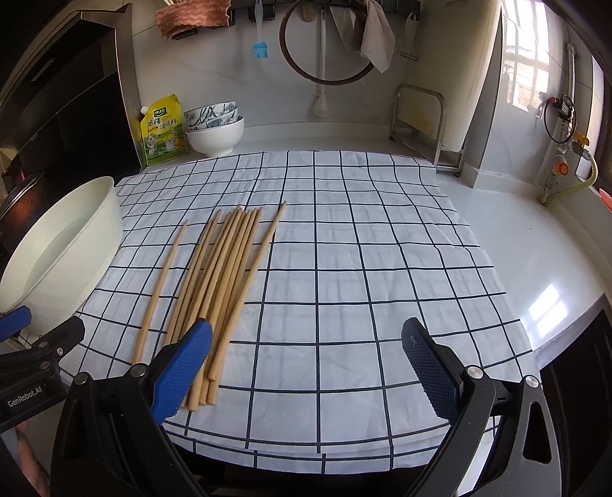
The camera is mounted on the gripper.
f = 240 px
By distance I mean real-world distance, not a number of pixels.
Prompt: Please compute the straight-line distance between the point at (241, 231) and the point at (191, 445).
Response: 224 millimeters

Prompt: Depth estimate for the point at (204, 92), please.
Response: 430 millimeters

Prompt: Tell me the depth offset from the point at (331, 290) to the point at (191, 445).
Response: -98 millimeters

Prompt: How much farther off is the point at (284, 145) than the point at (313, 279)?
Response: 278 millimeters

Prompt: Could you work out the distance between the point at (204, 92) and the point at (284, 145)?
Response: 261 millimeters

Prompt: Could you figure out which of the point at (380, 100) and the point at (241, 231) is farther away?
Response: the point at (380, 100)

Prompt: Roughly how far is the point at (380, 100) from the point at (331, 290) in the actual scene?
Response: 540 millimeters

